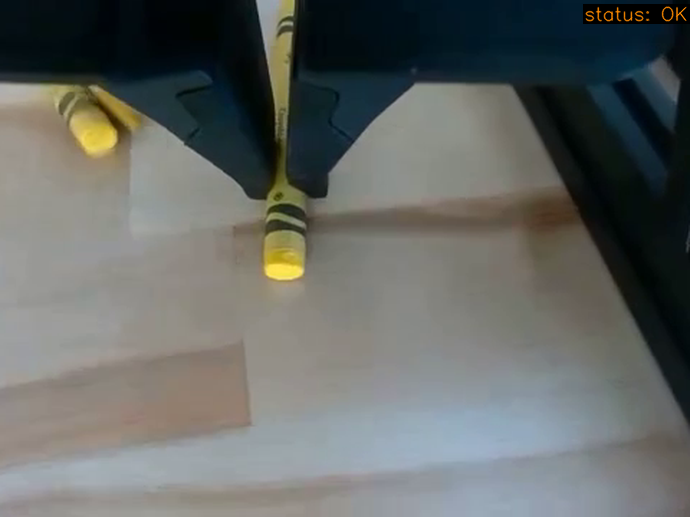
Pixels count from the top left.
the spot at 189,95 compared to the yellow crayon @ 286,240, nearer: The spot at 189,95.
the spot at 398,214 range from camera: 112 millimeters.
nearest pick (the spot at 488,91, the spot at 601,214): The spot at 601,214.
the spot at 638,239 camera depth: 103 millimeters.
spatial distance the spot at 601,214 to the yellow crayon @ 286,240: 74 millimeters.
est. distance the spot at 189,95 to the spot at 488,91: 103 millimeters.
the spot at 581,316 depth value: 104 millimeters.
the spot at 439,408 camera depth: 90 millimeters.
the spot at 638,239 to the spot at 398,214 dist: 52 millimeters.
